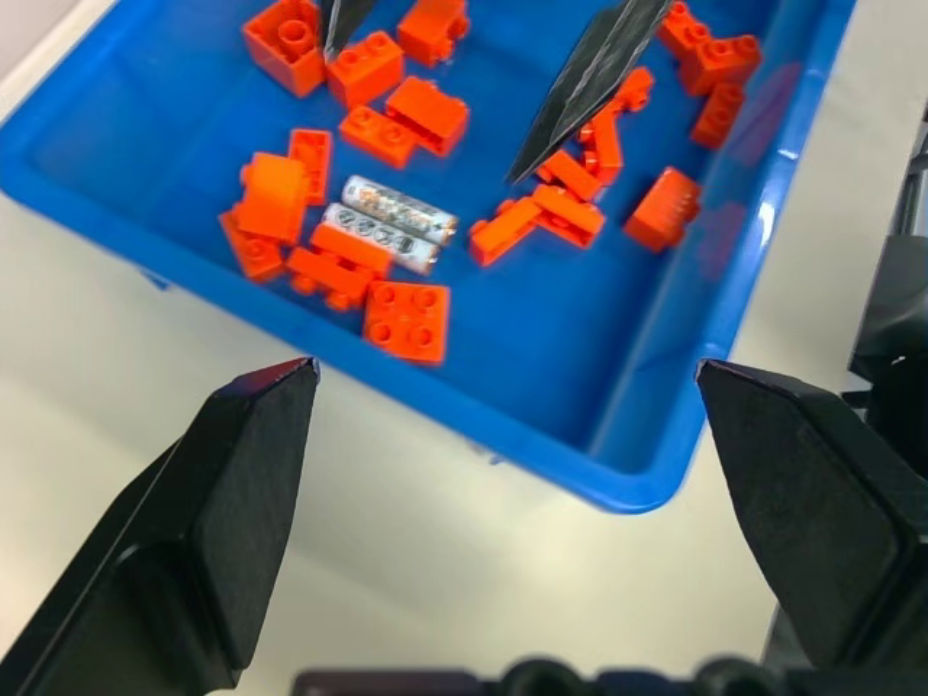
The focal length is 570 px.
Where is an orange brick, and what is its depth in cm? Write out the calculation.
Position in the image: (408, 312)
Opposite edges: (364, 319), (446, 326)
Apparent size = sqrt((446 - 364)^2 + (326 - 319)^2) = 82 px
Actual size ≈ 3.1 cm
Depth = focal length * actual size / apparent size = 570 * 3.1 / 82 = 21.5 cm
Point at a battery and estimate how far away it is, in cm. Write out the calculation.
Position in the image: (379, 202)
Opposite edges: (344, 187), (453, 233)
Apparent size = sqrt((453 - 344)^2 + (233 - 187)^2) = 118 px
Actual size ≈ 4.7 cm
Depth = focal length * actual size / apparent size = 570 * 4.7 / 118 = 22.7 cm
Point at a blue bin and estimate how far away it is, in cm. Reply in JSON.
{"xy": [574, 348], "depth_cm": 22.7}
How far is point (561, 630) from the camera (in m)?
0.201
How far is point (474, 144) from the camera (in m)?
0.249
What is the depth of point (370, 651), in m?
0.193
